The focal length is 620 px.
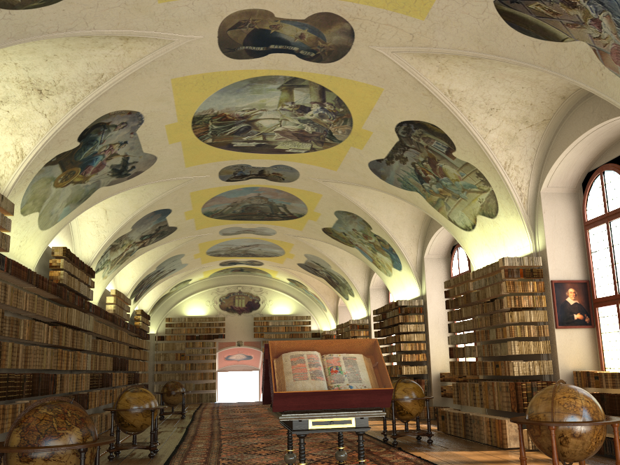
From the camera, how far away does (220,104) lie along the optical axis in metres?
13.7

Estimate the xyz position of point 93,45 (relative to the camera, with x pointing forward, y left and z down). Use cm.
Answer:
(1035, 357, -310)

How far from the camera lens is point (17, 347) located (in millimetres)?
11956

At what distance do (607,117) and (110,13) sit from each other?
335 inches

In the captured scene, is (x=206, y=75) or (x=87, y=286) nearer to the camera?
(x=206, y=75)

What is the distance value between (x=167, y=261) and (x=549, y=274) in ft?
61.9

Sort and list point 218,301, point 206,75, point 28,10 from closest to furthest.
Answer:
1. point 28,10
2. point 206,75
3. point 218,301

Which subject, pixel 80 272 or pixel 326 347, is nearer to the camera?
pixel 326 347

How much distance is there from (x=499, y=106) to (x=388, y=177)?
194 inches

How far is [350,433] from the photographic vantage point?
1564 cm

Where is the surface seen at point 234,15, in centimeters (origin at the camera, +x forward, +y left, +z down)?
(1037, 126, -360)

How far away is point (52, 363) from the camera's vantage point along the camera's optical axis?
14358 millimetres

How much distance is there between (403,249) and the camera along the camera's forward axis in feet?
68.1

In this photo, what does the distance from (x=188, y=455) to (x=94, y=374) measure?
778cm

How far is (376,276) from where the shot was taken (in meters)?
27.9

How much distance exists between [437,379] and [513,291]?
816 centimetres

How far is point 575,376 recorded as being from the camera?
12258 millimetres

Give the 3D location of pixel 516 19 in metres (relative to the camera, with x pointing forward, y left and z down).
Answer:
(9.36, -3.12, -3.22)

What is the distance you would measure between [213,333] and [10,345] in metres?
25.6

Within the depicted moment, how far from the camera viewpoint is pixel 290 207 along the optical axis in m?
22.3

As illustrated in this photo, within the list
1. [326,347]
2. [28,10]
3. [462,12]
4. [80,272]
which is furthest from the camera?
[80,272]

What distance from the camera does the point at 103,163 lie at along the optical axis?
14.3m

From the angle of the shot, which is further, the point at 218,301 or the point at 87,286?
the point at 218,301
